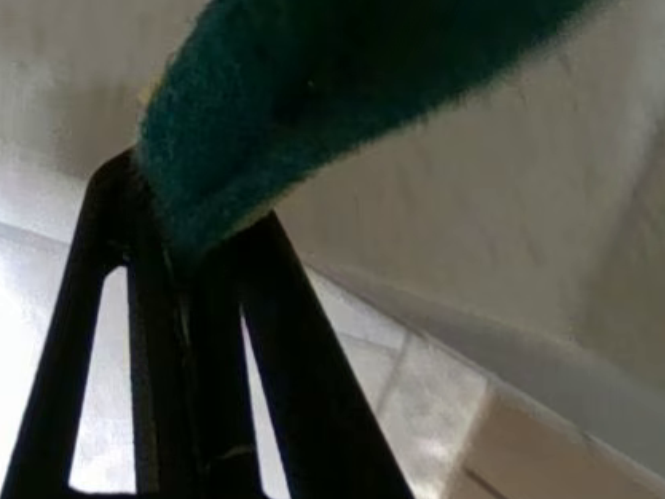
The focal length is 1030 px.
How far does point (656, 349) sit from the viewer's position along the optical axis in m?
0.242

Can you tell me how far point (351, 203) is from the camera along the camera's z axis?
23.0 centimetres

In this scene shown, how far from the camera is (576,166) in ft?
0.811

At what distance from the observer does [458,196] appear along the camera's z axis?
0.788 feet

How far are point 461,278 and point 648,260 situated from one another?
1.50 inches

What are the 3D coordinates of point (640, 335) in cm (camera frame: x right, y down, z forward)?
(6.3, 1.8, 24.3)

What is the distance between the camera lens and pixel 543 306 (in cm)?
25.0

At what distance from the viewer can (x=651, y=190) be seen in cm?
24.4

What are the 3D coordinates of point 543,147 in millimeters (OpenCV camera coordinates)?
(44, -23, 245)

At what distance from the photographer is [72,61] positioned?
0.648 ft

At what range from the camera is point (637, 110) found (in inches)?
9.74

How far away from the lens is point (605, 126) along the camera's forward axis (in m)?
0.247

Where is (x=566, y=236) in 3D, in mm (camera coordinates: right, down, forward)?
(49, -3, 248)
